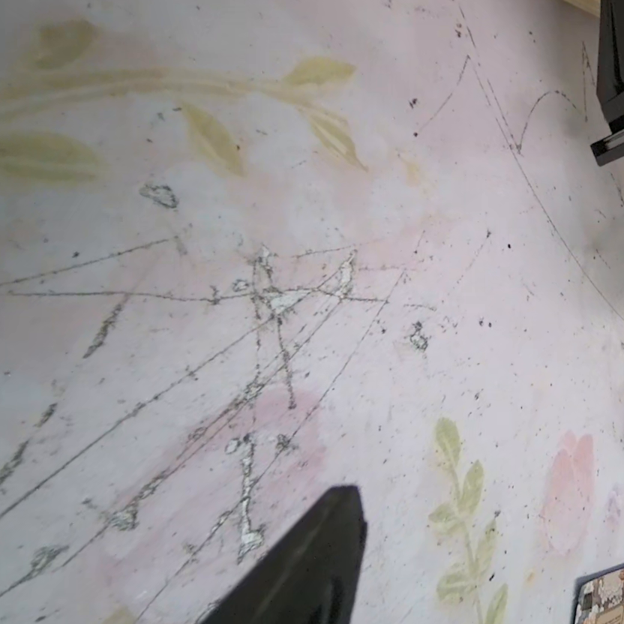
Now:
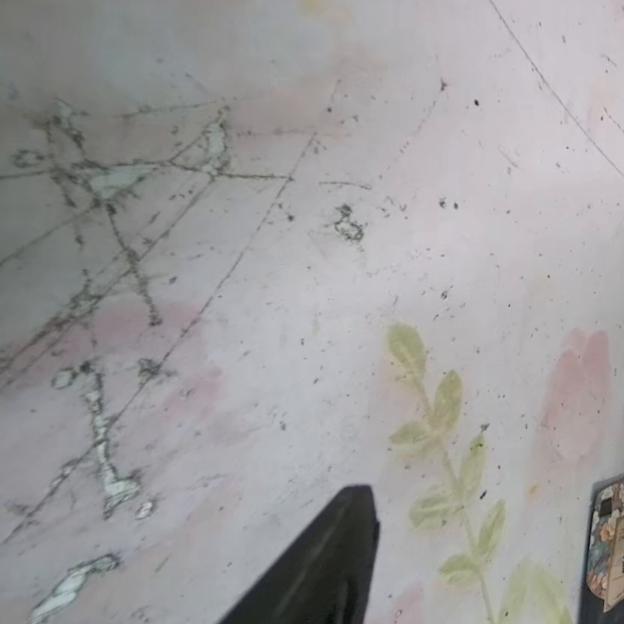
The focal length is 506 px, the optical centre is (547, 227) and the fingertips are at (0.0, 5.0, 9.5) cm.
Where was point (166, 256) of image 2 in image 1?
[305, 356]
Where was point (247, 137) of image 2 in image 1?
[364, 271]
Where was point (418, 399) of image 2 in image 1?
[451, 483]
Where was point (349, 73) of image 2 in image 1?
[430, 225]
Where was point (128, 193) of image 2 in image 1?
[290, 310]
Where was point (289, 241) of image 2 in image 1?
[380, 348]
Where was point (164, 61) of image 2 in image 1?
[324, 220]
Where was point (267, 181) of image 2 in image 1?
[372, 303]
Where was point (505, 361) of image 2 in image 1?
[515, 456]
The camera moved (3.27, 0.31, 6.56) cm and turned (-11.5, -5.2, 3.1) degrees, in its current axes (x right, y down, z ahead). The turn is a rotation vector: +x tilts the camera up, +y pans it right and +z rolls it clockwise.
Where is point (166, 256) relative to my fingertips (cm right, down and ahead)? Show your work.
Same point in image 1: (305, 356)
Lens distortion: small
Without the rotation = (305, 356) rotated by (11.5, 5.2, -3.1) degrees = (370, 260)
Parallax in x = 370 - 166 = 204 px
Pixels from centre = 370 - 547 = -177 px
Depth = (focal length * move right - pixels from centre * move ahead) / parallax = (506 * 3.27 - (-177) * 6.56) / 204 = (1654.62 - (-1161.12)) / 204 = 2815.74 / 204 = 13.8 cm
Right of the camera = (x - centre x) * depth / focal length = (166 - 547) * 13.8 / 506 = -10.4 cm
Down from the camera = (y - centre y) * depth / focal length = (256 - 227) * 13.8 / 506 = 0.8 cm
Offset = (right, down, depth) - fingertips = (-10.4, 0.8, 13.8) - (0.0, 5.0, 9.5) = (-10.4, -4.2, 4.3) cm
Between the fingers? no
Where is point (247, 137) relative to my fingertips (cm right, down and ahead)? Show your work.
Same point in image 1: (364, 271)
Lens distortion: small
Without the rotation = (364, 271) rotated by (11.5, 5.2, -3.1) degrees = (414, 178)
Parallax in x = 414 - 247 = 167 px
Pixels from centre = 414 - 547 = -133 px
Depth = (focal length * move right - pixels from centre * move ahead) / parallax = (506 * 3.27 - (-133) * 6.56) / 167 = (1654.62 - (-872.48)) / 167 = 2527.1 / 167 = 15.1 cm
Right of the camera: about -9.0 cm
Down from the camera: about -2.5 cm
Offset = (right, down, depth) - fingertips = (-9.0, -2.5, 15.1) - (0.0, 5.0, 9.5) = (-9.0, -7.5, 5.6) cm
Between the fingers? no
